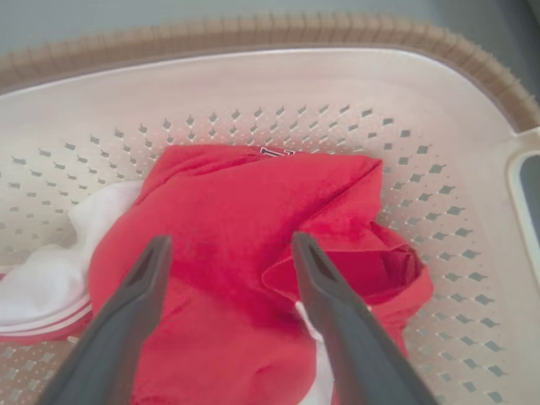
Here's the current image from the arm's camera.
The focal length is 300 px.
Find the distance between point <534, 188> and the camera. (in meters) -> 0.342 meters, roughly.
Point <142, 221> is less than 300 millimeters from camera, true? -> Yes
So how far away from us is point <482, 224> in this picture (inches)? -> The camera is 6.2 inches from point <482, 224>.
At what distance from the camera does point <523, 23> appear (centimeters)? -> Point <523, 23> sits about 32.0 centimeters away.
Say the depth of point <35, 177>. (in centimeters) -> The camera is 17.9 centimeters from point <35, 177>.
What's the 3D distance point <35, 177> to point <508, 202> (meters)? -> Roughly 0.265 meters.
